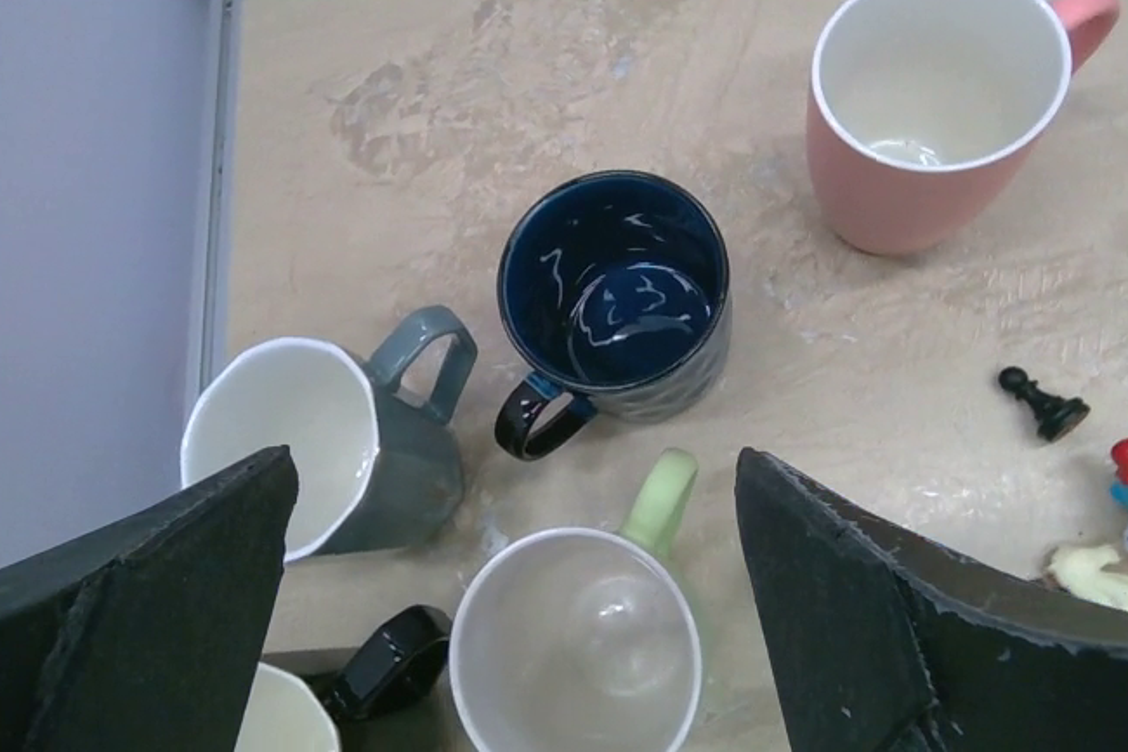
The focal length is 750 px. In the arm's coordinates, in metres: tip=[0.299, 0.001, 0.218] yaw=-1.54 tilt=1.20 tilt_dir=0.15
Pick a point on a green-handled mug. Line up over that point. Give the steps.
Green-handled mug: pixel (580, 648)
Where the gripper would land: (622, 523)
Error right in the image: about -0.036 m
Error up in the image: about -0.045 m
Image right, in the arm's axes = (cos(yaw), sin(yaw)) = (cos(-1.54), sin(-1.54)) = (0.031, -1.000)
Image up, in the arm's axes = (-sin(yaw), cos(yaw)) = (1.000, 0.031)
Move = error right * image right + error up * image up = -0.036 * (0.031, -1.000) + (-0.045) * (1.000, 0.031) = (-0.046, 0.035) m
New position = tip + move = (0.299, 0.001) + (-0.046, 0.035) = (0.253, 0.036) m
Distance to move = sqrt((-0.046)^2 + 0.035^2) = 0.058 m
Already lined up (within 0.02 m)? 0.058 >= 0.02, so no
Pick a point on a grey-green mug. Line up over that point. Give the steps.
Grey-green mug: pixel (318, 440)
Where the gripper would land: (622, 523)
Error right in the image: about -0.110 m
Error up in the image: about 0.030 m
Image right, in the arm's axes = (cos(yaw), sin(yaw)) = (cos(-1.54), sin(-1.54)) = (0.031, -1.000)
Image up, in the arm's axes = (-sin(yaw), cos(yaw)) = (1.000, 0.031)
Move = error right * image right + error up * image up = -0.110 * (0.031, -1.000) + 0.030 * (1.000, 0.031) = (0.027, 0.111) m
New position = tip + move = (0.299, 0.001) + (0.027, 0.111) = (0.326, 0.112) m
Distance to move = sqrt(0.027^2 + 0.111^2) = 0.114 m
Already lined up (within 0.02 m)? 0.114 >= 0.02, so no
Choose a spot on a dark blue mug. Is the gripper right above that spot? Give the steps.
Dark blue mug: pixel (615, 292)
Where the gripper would land: (622, 523)
Error right in the image: about -0.014 m
Error up in the image: about 0.117 m
Image right, in the arm's axes = (cos(yaw), sin(yaw)) = (cos(-1.54), sin(-1.54)) = (0.031, -1.000)
Image up, in the arm's axes = (-sin(yaw), cos(yaw)) = (1.000, 0.031)
Move = error right * image right + error up * image up = -0.014 * (0.031, -1.000) + 0.117 * (1.000, 0.031) = (0.117, 0.018) m
New position = tip + move = (0.299, 0.001) + (0.117, 0.018) = (0.416, 0.019) m
Distance to move = sqrt(0.117^2 + 0.018^2) = 0.118 m
Lined up (within 0.02 m)? 0.118 >= 0.02, so no
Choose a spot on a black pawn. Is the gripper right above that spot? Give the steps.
Black pawn: pixel (1043, 403)
Where the gripper would land: (622, 523)
Error right in the image: about 0.160 m
Error up in the image: about 0.050 m
Image right, in the arm's axes = (cos(yaw), sin(yaw)) = (cos(-1.54), sin(-1.54)) = (0.031, -1.000)
Image up, in the arm's axes = (-sin(yaw), cos(yaw)) = (1.000, 0.031)
Move = error right * image right + error up * image up = 0.160 * (0.031, -1.000) + 0.050 * (1.000, 0.031) = (0.055, -0.158) m
New position = tip + move = (0.299, 0.001) + (0.055, -0.158) = (0.354, -0.157) m
Distance to move = sqrt(0.055^2 + (-0.158)^2) = 0.167 m
Lined up (within 0.02 m)? 0.167 >= 0.02, so no
